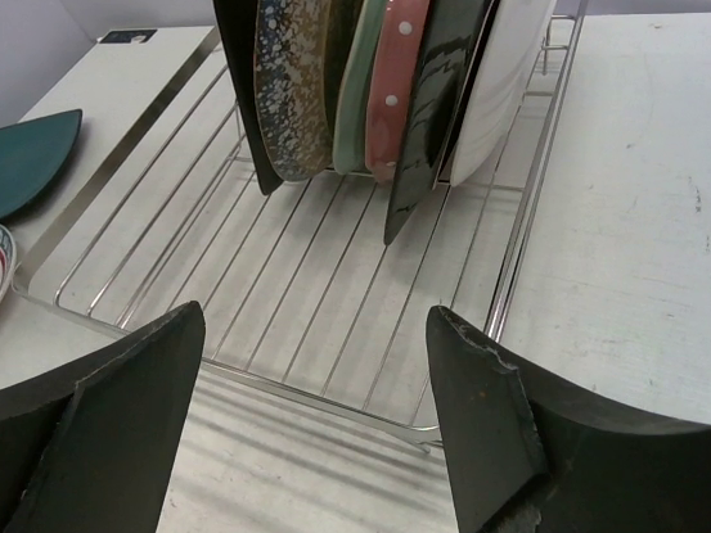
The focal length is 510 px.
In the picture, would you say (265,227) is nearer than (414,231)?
No

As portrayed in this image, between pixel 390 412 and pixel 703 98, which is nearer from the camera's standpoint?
pixel 390 412

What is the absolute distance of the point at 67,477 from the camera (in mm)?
73

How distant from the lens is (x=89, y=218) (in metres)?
0.52

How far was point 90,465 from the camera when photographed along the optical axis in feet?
0.26

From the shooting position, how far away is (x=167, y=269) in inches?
17.69

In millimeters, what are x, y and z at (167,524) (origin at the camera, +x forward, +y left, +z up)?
(316, 120, -165)

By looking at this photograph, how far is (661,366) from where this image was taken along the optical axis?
0.30 meters

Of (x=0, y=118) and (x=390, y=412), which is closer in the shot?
(x=390, y=412)

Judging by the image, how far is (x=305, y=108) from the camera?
0.30 meters

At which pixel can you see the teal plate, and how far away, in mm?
(5, 165), 603 mm

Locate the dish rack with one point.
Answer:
[523, 229]

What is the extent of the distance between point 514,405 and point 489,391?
0.01 meters

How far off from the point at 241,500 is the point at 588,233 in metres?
0.30

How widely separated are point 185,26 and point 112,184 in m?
0.33

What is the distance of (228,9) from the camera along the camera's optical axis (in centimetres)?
27.7

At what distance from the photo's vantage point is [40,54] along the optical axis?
2.484 feet

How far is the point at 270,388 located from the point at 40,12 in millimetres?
755

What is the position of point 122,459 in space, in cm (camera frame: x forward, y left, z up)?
(9.2, 4.4, -3.6)
